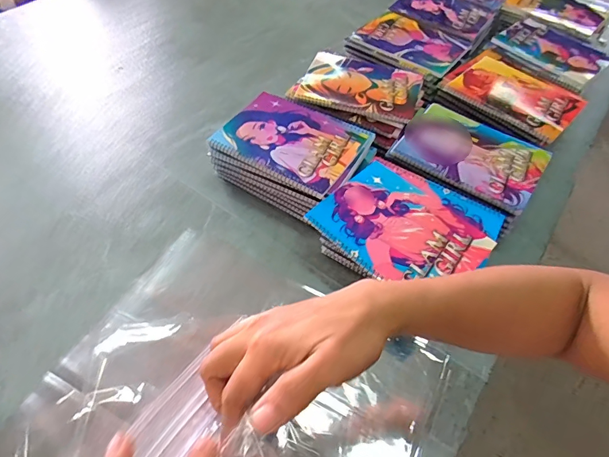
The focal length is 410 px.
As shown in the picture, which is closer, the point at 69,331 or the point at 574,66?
the point at 69,331

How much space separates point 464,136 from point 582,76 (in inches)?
15.13

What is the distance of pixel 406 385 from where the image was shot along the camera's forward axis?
50.7 centimetres

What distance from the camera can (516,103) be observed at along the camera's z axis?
706 mm

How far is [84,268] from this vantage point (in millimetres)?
556

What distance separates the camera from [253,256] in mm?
574

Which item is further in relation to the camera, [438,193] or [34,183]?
[34,183]

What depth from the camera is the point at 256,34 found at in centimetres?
89.9

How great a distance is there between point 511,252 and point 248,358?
1.724ft

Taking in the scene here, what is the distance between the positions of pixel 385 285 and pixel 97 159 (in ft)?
1.95

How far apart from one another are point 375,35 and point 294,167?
41.3 centimetres

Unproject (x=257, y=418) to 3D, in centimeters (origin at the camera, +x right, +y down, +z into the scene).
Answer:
(-2.5, 9.9, 22.0)

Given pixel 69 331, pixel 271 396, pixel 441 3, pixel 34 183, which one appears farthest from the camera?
pixel 441 3

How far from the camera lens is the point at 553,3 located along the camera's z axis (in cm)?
96.2

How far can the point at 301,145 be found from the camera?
0.61 m

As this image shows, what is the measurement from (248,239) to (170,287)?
0.402 ft

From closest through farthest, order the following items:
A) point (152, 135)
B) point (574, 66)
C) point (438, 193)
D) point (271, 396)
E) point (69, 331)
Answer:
point (271, 396), point (69, 331), point (438, 193), point (152, 135), point (574, 66)

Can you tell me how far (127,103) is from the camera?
76.4 centimetres

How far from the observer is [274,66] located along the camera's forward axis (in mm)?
873

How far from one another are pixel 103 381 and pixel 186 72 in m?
0.61

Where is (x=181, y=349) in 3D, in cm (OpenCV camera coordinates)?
(-14.6, 14.3, 49.5)

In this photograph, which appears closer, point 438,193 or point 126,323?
point 126,323

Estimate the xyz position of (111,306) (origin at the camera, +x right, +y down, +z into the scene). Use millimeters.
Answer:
(-244, 98, 526)
